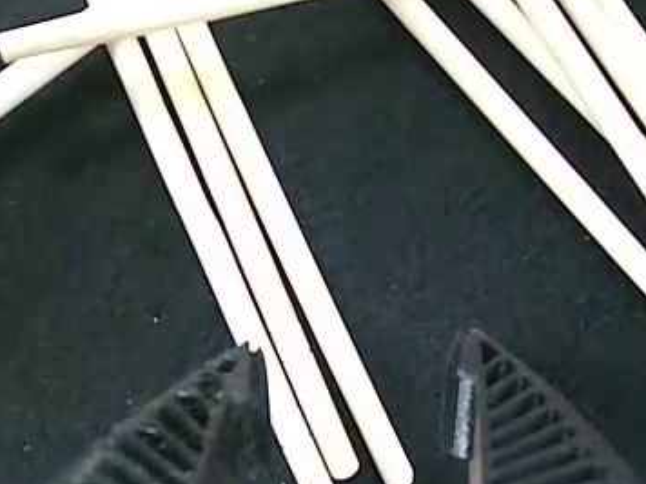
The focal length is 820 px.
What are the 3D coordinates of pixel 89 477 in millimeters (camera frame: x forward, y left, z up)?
(98, 28, -28)

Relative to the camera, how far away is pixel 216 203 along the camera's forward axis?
0.522ft

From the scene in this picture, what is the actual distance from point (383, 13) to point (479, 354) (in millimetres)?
73

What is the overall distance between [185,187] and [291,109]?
2.6cm

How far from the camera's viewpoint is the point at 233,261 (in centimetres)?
15.7

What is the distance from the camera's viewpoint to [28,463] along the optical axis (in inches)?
6.09

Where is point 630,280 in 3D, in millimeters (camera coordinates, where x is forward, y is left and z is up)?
(168, -63, -8)

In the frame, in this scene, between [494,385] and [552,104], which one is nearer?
[494,385]

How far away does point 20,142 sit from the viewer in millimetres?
156

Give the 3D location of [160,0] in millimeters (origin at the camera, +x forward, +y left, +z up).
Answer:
(148, 29, 43)

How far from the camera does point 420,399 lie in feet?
0.533

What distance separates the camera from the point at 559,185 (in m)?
0.163

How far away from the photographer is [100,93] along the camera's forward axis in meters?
0.158

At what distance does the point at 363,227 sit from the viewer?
162mm

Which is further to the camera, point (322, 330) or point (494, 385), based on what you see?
point (322, 330)

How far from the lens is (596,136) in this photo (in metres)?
0.167

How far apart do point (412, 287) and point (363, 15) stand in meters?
0.055

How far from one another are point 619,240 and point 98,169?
10.3 centimetres

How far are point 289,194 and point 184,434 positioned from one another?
65mm

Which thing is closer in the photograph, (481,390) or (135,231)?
(481,390)
